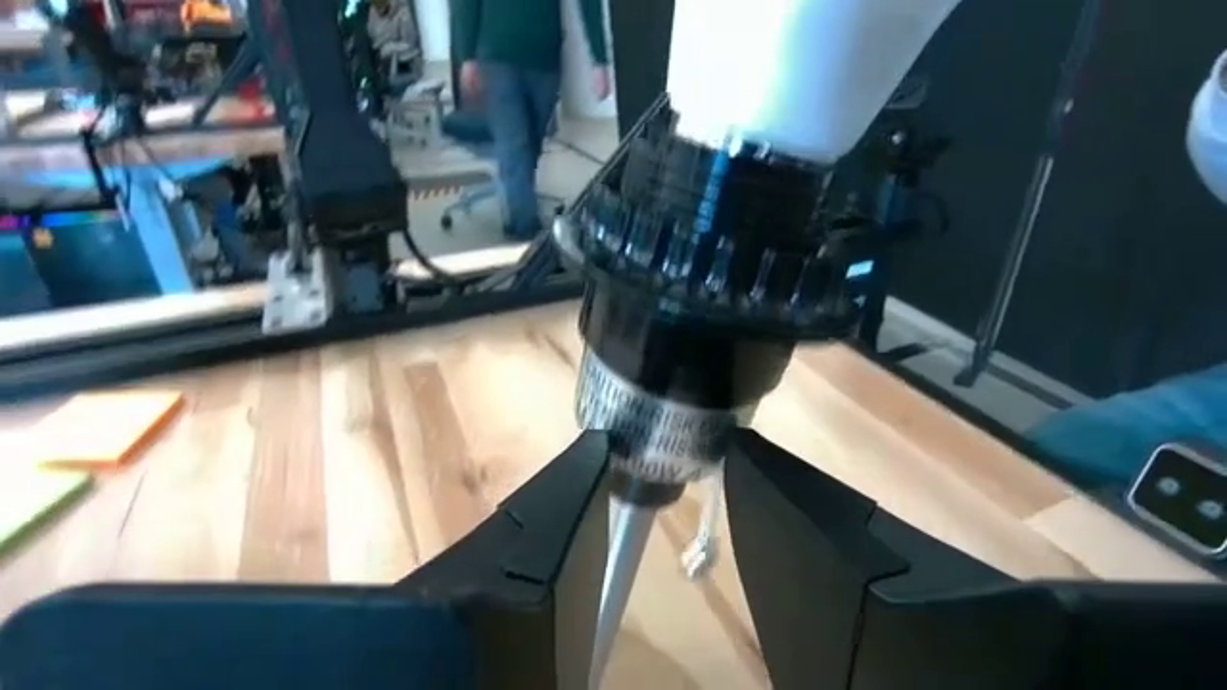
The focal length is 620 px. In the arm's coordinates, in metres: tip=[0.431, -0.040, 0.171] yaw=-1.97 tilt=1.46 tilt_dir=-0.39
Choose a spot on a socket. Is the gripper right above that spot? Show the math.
Socket: pixel (700, 217)
Where the gripper would land: (674, 458)
Offset right in the image ~ 0.004 m
Offset up in the image ~ 0.002 m
Image right, in the arm's axes = (cos(yaw), sin(yaw)) = (cos(-1.97), sin(-1.97)) = (-0.389, -0.921)
Image up, in the arm's axes = (-sin(yaw), cos(yaw)) = (0.921, -0.389)
Move = offset right * image right + offset up * image up = 0.004 * (-0.389, -0.921) + 0.002 * (0.921, -0.389) = (0.000, -0.004) m
Goal = tip + move = (0.431, -0.040) + (0.000, -0.004) = (0.431, -0.044) m
Length of the move = sqrt(0.000**2 + (-0.004)**2) = 0.004 m
Lined up (within 0.02 m)? 0.004 < 0.02, so yes
